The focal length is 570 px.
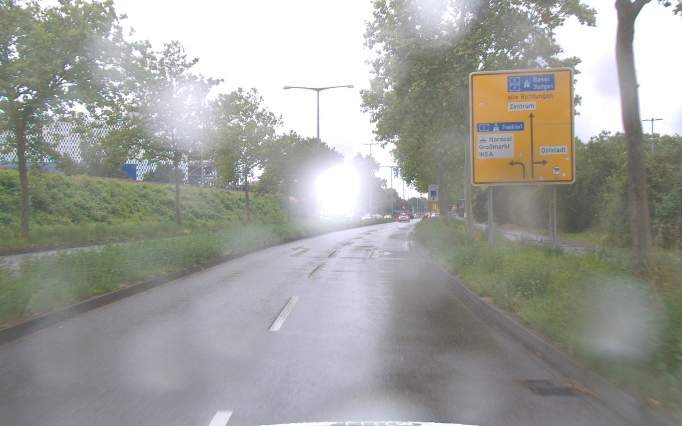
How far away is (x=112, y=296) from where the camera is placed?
927 cm

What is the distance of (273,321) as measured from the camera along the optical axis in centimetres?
781

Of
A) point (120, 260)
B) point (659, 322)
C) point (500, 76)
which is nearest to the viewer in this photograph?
point (659, 322)

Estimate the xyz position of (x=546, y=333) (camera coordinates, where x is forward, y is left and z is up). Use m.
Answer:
(6.58, -2.30, -1.36)

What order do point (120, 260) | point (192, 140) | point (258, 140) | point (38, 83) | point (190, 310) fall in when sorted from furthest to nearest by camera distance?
point (258, 140) > point (192, 140) > point (38, 83) > point (120, 260) > point (190, 310)

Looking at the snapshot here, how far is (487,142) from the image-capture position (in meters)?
16.4

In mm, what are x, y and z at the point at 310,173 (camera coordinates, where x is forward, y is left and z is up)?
(72736, 4496, 4332)

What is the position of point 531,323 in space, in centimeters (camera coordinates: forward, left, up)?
(715, -230, -136)

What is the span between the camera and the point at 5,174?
164 ft

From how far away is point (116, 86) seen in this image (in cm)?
2252

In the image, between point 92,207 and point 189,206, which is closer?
point 92,207

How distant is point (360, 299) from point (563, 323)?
3989 mm

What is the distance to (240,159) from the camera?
185ft

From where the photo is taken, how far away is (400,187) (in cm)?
1676

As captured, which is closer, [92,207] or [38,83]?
[38,83]

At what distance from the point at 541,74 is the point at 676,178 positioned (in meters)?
8.55

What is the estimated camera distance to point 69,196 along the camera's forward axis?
178 ft

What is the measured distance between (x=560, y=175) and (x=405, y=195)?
430cm

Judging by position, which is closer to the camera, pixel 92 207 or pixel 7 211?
pixel 7 211

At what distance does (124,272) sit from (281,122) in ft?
146

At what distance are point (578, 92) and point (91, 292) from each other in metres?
12.8

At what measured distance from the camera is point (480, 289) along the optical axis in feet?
32.4

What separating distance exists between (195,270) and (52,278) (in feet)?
19.5
